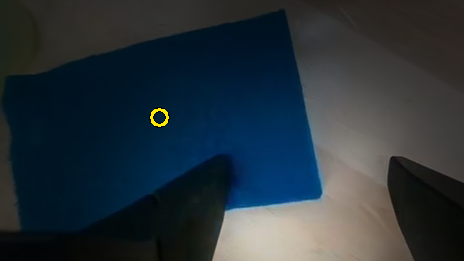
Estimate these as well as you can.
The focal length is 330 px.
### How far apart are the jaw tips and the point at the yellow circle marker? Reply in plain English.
Distance from the fingertips to the point at the yellow circle marker: 0.056m.

